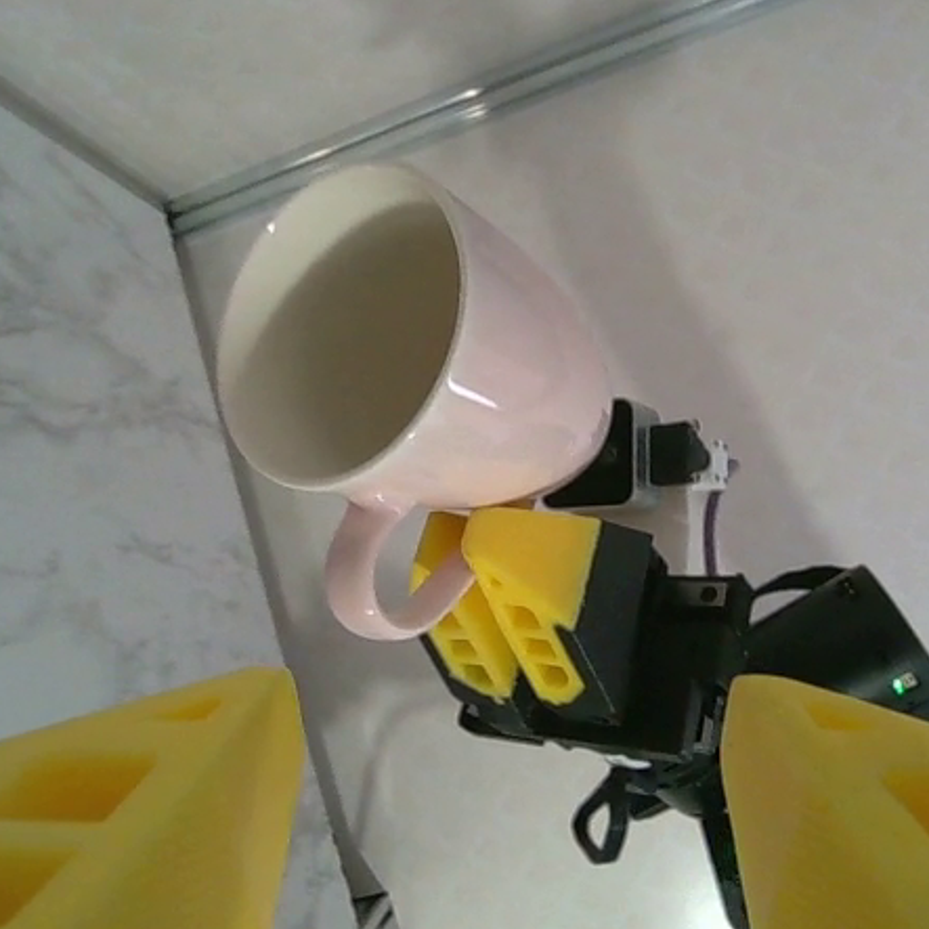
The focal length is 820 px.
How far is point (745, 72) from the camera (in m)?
0.806
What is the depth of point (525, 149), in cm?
83.7
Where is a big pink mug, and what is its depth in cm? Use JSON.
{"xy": [405, 365], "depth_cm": 24.1}
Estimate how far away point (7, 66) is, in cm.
61.4
